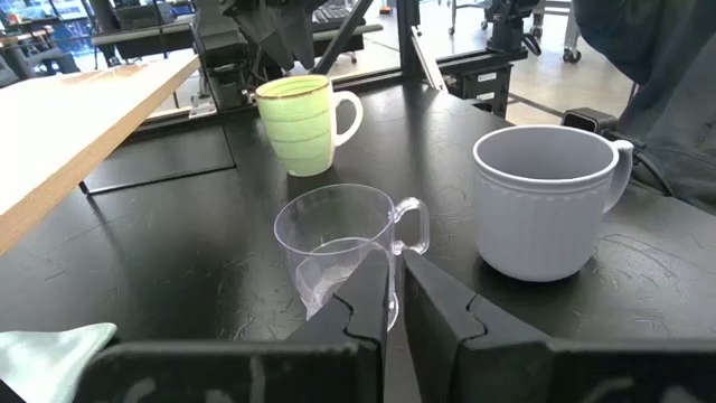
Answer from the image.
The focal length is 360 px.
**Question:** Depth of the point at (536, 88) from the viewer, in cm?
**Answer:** Looks like 295.5 centimetres.

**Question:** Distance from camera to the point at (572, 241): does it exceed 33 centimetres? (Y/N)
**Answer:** N

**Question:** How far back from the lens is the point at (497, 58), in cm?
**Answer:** The depth is 81.9 centimetres.

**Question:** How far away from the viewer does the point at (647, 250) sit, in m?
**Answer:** Estimated at 0.264 metres.

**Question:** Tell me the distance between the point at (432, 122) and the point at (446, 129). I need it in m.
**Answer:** ~0.035 metres

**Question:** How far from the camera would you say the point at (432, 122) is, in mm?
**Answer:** Around 528 millimetres.

